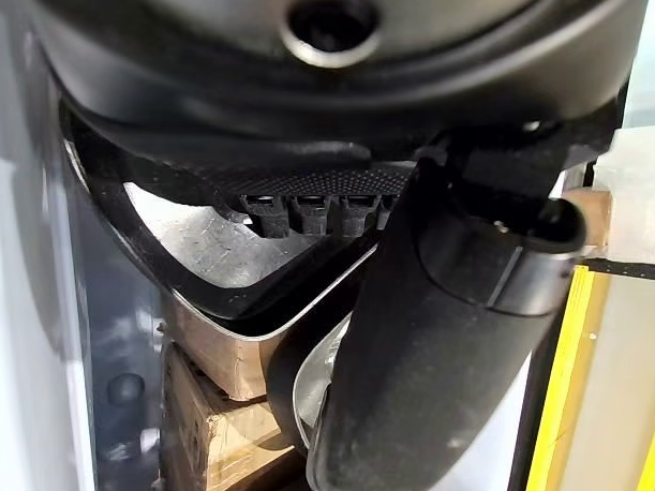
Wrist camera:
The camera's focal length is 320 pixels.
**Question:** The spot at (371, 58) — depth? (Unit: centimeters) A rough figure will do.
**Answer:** 4 centimeters.

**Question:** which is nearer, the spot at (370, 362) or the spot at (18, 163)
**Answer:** The spot at (370, 362).

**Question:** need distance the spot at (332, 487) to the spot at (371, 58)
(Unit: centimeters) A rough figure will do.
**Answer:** 9 centimeters.

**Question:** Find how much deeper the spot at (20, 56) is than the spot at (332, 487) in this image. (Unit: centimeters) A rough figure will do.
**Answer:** 3 centimeters.

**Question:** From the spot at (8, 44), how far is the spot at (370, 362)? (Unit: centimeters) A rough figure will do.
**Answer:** 14 centimeters.

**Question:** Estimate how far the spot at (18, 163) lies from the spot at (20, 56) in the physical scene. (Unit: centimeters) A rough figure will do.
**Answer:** 3 centimeters.

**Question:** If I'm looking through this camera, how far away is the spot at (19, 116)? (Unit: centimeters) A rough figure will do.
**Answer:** 11 centimeters.

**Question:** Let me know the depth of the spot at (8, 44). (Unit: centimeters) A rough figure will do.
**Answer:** 10 centimeters.

